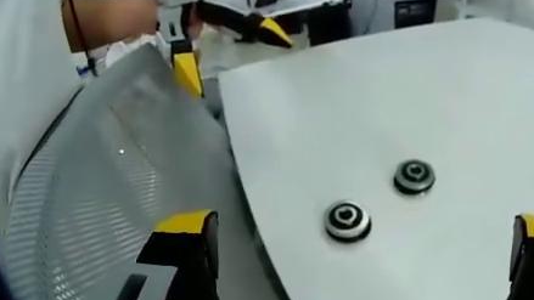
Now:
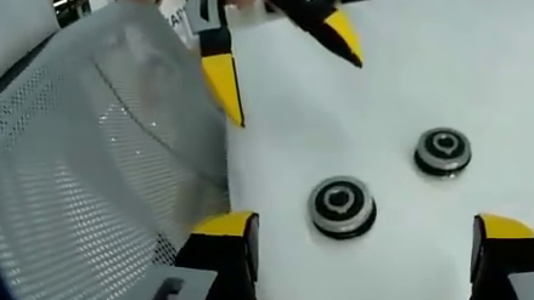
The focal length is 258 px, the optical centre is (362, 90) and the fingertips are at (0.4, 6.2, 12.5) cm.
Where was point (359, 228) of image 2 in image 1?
[362, 234]
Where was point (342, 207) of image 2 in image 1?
[348, 220]
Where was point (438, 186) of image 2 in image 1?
[414, 202]
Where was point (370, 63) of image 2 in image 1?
[342, 101]
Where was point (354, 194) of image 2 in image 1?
[356, 211]
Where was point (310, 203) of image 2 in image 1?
[325, 218]
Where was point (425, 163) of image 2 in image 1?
[402, 186]
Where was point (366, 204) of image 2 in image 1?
[364, 217]
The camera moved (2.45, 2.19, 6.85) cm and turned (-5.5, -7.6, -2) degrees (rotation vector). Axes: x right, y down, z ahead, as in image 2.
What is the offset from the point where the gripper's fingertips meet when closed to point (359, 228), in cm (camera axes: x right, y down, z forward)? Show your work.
Same point in image 1: (362, 234)
Lens distortion: large, but it has little effect on this depth
With the camera's turn undone = (362, 234) rotated by (5.5, 7.6, 2) degrees = (391, 204)
Disparity in x = 391 − 359 = 32 px
Pixels from centre = 391 − 362 = 29 px
Depth = (focal length × move right − pixels from centre × move ahead) ÷ disparity = (258 × 2.45 − 29 × 6.85) ÷ 32 = (632.1 − 198.65) ÷ 32 = 433.45 ÷ 32 = 13.5 cm
Right of the camera ≈ -0.2 cm
Down from the camera ≈ 8.1 cm
From the fingertips = (right, down, depth) − fingertips = (-0.2, 8.1, 13.5) − (0.4, 6.2, 12.5) = (-0.6, 1.9, 1.0) cm
If I closed now, would that point be between the fingertips? no
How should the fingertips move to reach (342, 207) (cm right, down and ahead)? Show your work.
Same point in image 1: (348, 220)
Lens distortion: large, but it has little effect on this depth
With the camera's turn undone = (348, 220) rotated by (5.5, 7.6, 2) degrees = (378, 190)
Disparity in x = 378 − 342 = 36 px
Pixels from centre = 378 − 362 = 16 px
Depth = (focal length × move right − pixels from centre × move ahead) ÷ disparity = (258 × 2.45 − 16 × 6.85) ÷ 36 = (632.1 − 109.6) ÷ 36 = 522.5 ÷ 36 = 14.5 cm
Right of the camera ≈ -1.2 cm
Down from the camera ≈ 7.1 cm
From the fingertips = (right, down, depth) − fingertips = (-1.2, 7.1, 14.5) − (0.4, 6.2, 12.5) = (-1.6, 0.9, 2.0) cm
If I closed now, would that point be between the fingertips? no
